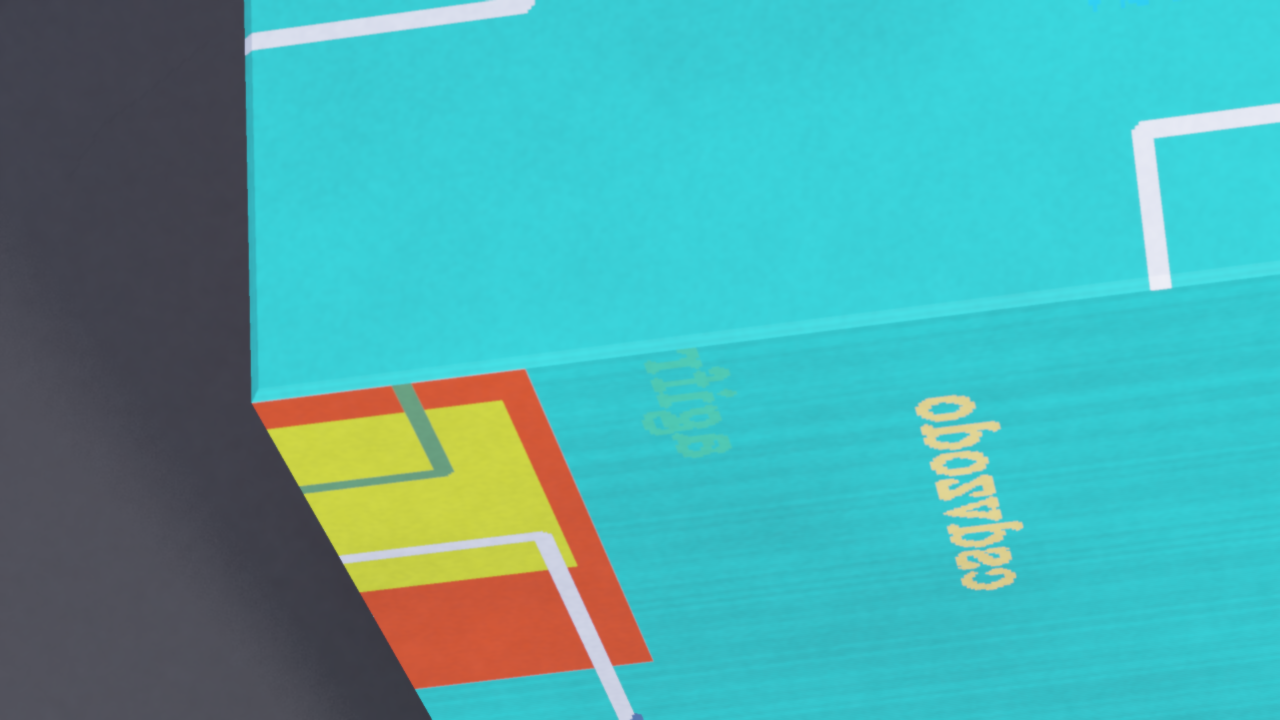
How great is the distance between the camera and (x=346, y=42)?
0.39 m

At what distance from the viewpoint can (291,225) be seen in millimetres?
378

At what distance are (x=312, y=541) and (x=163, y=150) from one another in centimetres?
7.6

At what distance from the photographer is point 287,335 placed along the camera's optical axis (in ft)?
1.23

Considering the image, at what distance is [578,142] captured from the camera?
377 millimetres

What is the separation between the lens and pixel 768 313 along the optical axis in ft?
1.20

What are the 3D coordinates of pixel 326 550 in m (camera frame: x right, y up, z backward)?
(-0.048, -0.029, -0.695)

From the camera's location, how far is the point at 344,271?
0.38 metres

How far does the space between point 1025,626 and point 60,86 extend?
350 mm

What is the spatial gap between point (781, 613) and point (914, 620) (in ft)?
0.04

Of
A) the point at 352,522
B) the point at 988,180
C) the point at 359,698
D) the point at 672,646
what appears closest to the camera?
the point at 988,180

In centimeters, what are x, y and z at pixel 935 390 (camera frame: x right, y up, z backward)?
(2.4, -0.3, -37.7)

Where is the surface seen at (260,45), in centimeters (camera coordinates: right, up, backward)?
(-3.2, 2.7, -38.6)

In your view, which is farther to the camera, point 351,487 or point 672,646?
point 672,646

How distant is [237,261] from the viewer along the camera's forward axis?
720 millimetres

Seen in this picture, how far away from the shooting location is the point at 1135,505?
0.40 meters

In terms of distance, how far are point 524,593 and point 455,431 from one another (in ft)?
0.11

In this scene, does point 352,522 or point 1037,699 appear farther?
point 1037,699

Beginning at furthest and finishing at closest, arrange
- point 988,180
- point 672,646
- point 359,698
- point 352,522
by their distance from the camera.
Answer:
point 359,698 > point 672,646 > point 352,522 > point 988,180

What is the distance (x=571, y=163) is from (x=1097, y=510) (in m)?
0.06

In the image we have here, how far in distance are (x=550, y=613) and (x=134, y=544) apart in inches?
11.64

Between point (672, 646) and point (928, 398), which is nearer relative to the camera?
point (928, 398)

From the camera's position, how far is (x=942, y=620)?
16.56 inches
